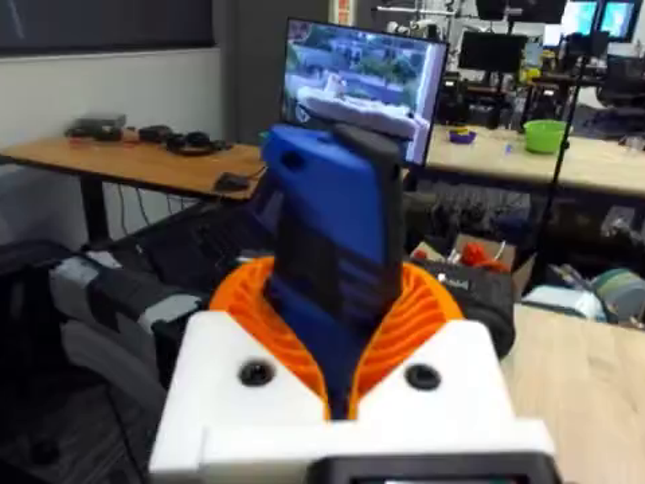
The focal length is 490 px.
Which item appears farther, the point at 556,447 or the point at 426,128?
the point at 426,128

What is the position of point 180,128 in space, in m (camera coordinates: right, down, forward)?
(-0.999, -0.802, 3.455)

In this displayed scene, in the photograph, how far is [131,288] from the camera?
478mm

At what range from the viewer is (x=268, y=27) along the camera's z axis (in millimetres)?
3435

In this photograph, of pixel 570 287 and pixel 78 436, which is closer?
pixel 570 287

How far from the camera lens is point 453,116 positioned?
120.61 inches

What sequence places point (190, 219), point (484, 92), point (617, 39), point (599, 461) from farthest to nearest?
1. point (617, 39)
2. point (484, 92)
3. point (190, 219)
4. point (599, 461)

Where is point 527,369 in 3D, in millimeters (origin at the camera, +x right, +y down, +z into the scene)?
(302, 187, 727)

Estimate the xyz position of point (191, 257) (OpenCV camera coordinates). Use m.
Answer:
(-0.280, 0.033, 1.051)

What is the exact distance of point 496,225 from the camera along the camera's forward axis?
2.945 m

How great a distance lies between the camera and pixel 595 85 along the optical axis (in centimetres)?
614.1

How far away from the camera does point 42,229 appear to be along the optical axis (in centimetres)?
265.2

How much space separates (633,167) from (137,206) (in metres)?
2.885

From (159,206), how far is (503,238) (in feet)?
7.607

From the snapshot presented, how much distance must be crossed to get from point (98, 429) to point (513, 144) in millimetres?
2373

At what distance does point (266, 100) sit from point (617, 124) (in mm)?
4795

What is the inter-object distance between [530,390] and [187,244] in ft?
2.446

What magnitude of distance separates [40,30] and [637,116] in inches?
254.88

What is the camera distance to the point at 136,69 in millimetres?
2979

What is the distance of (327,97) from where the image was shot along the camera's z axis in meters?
1.709

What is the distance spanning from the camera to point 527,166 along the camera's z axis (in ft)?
7.310

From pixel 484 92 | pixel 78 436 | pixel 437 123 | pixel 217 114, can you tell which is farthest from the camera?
pixel 484 92

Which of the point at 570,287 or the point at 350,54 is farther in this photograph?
the point at 350,54
